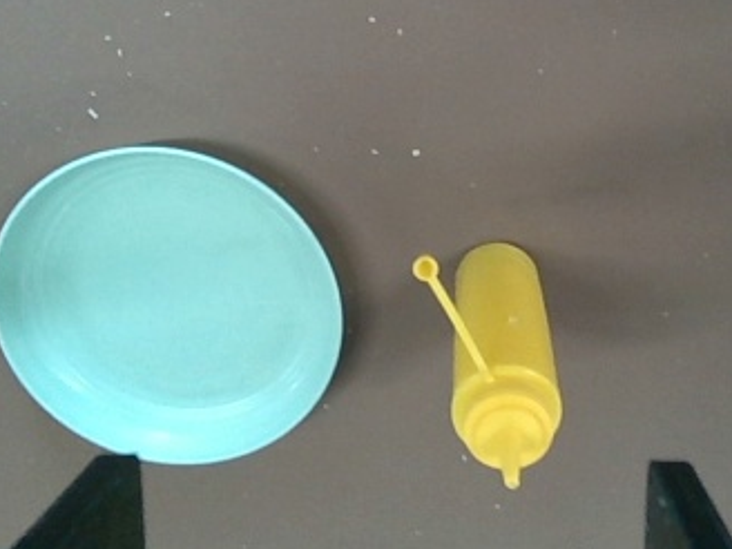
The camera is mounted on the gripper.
**Which way is the yellow bottle from the fingertips, left or right, and how far?
Options: left: 3 centimetres | right: 3 centimetres**
right: 3 centimetres

**Does the TCP fall short of the yellow bottle after 9 centimetres along its heading?
Options: Yes | No**
Yes

